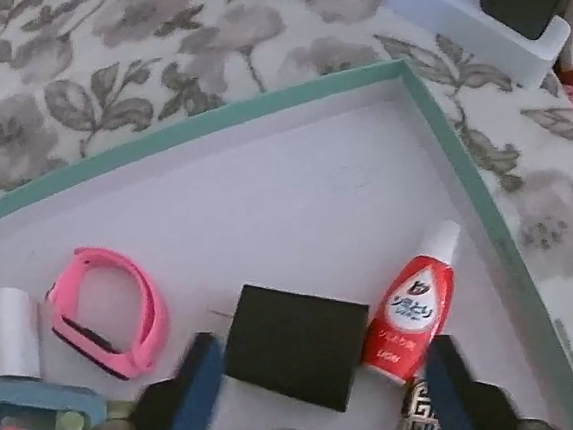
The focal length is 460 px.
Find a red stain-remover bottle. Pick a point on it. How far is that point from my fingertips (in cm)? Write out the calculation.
Where the fingertips would meet: pixel (322, 349), depth ≈ 12.9 cm
Red stain-remover bottle: pixel (412, 314), depth ≈ 17.7 cm
Forward = object depth - fingertip depth = 17.7 - 12.9 = 4.8 cm
Right of the fingertips ≈ 3.6 cm
Down from the fingertips ≈ 0.0 cm
Straight-line distance = sqrt(forward^2 + right^2 + down^2) = sqrt(4.8^2 + 3.6^2 + 0.0^2) = 6.0 cm
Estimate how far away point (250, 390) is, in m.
0.186
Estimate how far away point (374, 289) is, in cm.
20.2
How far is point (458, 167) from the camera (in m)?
0.205
